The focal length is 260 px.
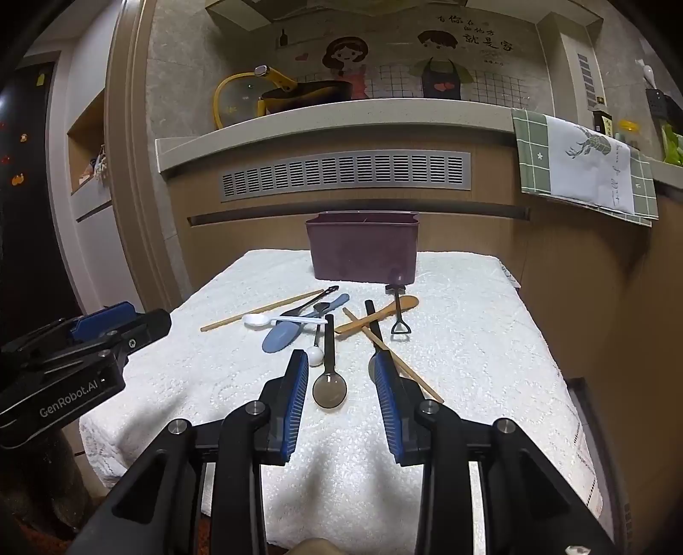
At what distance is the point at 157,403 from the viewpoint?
8.88 inches

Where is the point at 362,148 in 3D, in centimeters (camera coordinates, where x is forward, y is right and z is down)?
(48.5, 4.6, -29.2)

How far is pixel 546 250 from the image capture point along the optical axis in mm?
473

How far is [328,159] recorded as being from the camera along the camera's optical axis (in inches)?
20.07

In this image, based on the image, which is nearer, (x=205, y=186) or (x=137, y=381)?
(x=137, y=381)

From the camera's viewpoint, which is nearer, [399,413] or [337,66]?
[399,413]

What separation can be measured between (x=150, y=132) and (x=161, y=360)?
65.0 centimetres

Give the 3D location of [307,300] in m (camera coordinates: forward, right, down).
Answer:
(0.414, -0.051, 0.017)

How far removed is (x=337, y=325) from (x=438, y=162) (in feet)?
1.255

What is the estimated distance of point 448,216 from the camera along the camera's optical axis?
0.508 meters

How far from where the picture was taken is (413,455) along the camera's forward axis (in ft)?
0.208

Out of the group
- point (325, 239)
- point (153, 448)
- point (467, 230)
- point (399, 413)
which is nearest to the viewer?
point (153, 448)

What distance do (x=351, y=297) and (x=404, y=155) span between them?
31.1cm

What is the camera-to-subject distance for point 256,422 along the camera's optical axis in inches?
2.83

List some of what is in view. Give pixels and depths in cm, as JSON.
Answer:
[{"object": "translucent brown spoon", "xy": [329, 386], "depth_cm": 24.2}, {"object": "small black shovel spoon", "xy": [399, 316], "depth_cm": 33.1}, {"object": "purple utensil holder", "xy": [363, 252], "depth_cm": 42.7}, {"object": "white plastic spoon", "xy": [260, 320], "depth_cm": 35.8}, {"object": "white towel", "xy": [469, 367], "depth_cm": 25.5}, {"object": "blue spatula", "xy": [281, 335], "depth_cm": 31.8}]

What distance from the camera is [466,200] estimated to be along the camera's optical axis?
1.584 ft

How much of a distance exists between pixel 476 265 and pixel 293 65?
1122 millimetres

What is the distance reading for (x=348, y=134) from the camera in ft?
1.564
